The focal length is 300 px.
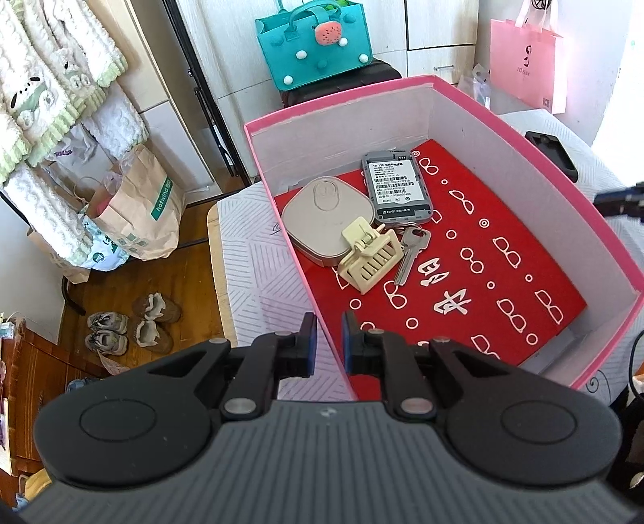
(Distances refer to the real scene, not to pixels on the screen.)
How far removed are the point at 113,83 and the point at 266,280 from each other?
38.39 inches

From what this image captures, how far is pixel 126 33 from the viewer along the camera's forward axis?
2.038ft

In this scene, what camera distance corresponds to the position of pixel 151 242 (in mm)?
917

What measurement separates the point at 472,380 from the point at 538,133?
17.23 inches

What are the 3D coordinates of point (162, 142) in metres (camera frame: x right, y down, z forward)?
(-0.658, -0.429, 1.024)

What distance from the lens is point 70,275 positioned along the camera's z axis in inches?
37.79

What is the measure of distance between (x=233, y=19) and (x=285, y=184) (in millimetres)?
755

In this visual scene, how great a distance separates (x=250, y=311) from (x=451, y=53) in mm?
1250

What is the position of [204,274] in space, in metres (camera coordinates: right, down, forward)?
(-0.488, 0.099, 1.134)

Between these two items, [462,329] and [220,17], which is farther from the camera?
[220,17]

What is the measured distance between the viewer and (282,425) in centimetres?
5.3

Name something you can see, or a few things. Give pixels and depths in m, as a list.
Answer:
- pink box (543, 169): 0.184 m
- cream clip (370, 258): 0.237 m
- beige pad-like gadget (326, 219): 0.264 m
- key (409, 253): 0.258 m

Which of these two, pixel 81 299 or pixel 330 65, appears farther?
pixel 81 299

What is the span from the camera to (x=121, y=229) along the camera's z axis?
812mm

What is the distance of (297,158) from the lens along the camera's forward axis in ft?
0.967

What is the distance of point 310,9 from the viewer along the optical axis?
607 millimetres

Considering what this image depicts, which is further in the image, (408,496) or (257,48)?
(257,48)

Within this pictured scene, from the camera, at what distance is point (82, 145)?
837 mm
